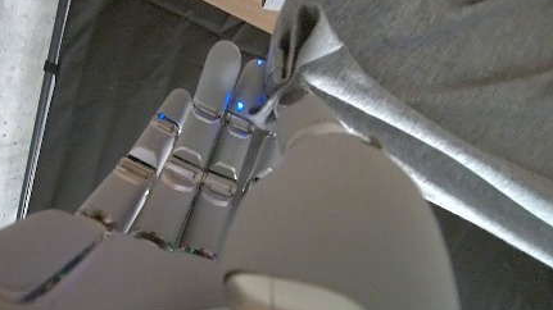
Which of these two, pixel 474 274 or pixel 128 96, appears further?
pixel 474 274

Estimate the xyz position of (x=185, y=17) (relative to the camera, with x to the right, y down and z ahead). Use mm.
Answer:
(-215, -295, 658)

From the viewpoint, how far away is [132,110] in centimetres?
66.8

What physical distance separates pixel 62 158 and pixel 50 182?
74 millimetres

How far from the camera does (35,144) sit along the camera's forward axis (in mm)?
634

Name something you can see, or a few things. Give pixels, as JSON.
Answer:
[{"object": "fabric", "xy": [431, 59]}]

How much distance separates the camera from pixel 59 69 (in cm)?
62.6

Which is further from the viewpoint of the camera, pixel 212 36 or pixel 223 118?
pixel 212 36

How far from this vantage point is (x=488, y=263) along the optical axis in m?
0.921

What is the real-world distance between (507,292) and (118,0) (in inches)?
50.63

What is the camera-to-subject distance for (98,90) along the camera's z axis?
0.647 m

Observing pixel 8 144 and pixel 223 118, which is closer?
pixel 223 118

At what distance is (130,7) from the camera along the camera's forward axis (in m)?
0.634

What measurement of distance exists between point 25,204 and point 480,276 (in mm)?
1300

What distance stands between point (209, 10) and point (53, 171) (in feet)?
1.810

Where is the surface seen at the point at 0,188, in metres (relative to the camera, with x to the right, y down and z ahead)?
(-0.782, 0.085, 0.669)

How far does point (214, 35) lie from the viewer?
26.58 inches

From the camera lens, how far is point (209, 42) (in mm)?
676
